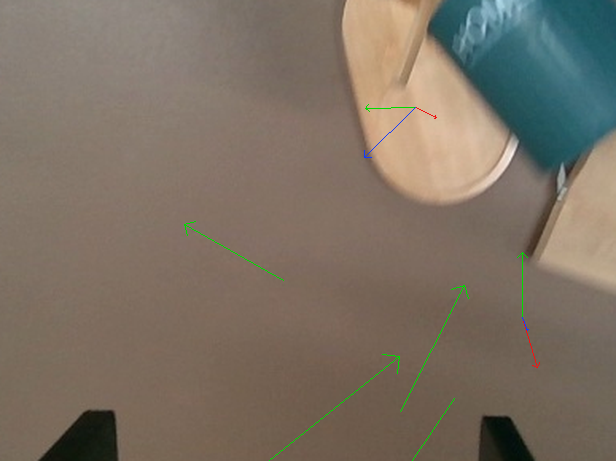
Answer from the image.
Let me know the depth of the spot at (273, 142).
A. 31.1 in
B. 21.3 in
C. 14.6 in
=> B. 21.3 in
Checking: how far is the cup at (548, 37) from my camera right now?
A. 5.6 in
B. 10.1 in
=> B. 10.1 in
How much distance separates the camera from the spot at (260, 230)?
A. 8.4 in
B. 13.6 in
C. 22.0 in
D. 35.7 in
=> C. 22.0 in
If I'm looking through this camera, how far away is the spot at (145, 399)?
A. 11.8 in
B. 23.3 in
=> B. 23.3 in
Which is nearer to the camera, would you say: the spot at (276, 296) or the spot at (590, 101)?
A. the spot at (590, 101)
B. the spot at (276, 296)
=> A. the spot at (590, 101)
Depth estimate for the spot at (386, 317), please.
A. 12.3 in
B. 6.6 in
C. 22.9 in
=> C. 22.9 in
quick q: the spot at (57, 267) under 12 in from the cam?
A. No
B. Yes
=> A. No
